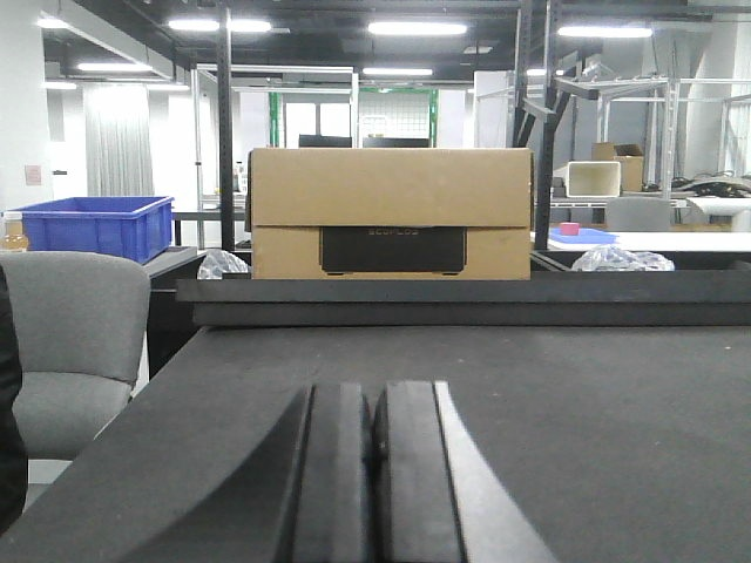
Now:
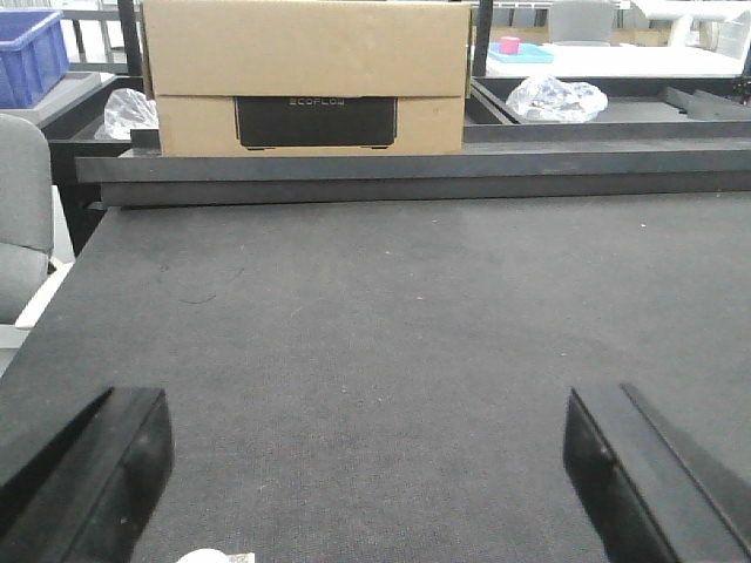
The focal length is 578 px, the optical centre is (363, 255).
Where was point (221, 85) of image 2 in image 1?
[310, 216]
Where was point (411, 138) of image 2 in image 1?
[480, 266]
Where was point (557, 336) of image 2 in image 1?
[648, 428]
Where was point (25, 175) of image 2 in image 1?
[126, 308]
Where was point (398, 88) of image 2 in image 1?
[467, 219]
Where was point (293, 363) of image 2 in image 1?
hidden
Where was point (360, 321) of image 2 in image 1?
hidden
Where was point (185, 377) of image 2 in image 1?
hidden
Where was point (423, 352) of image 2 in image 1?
[502, 435]
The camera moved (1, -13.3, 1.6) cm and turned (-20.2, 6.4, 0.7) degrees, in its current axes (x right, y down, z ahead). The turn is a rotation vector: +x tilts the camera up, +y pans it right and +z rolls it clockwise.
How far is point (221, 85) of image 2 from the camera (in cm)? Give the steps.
Same point in image 1: (310, 216)
Lens distortion: small
Without the rotation = (310, 216) rotated by (20.2, -6.4, -0.7) degrees = (233, -5)
Disparity in y = -5 - 85 = -90 px
Pixels from centre = -5 - 255 = -260 px
Depth = (focal length * move down - pixels from centre * move ahead) / disparity = (578 * (-13.3) - (-260) * 1.6) / (-90) = (-7687.4 - (-416)) / (-90) = -7271.4 / (-90) = 80.8 cm
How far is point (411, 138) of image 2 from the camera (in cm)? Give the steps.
Same point in image 1: (480, 266)
Lens distortion: small
Without the rotation = (480, 266) rotated by (20.2, -6.4, -0.7) degrees = (417, 55)
Disparity in y = 55 - 138 = -83 px
Pixels from centre = 55 - 255 = -200 px
Depth = (focal length * move down - pixels from centre * move ahead) / disparity = (578 * (-13.3) - (-200) * 1.6) / (-83) = (-7687.4 - (-320)) / (-83) = -7367.4 / (-83) = 88.8 cm
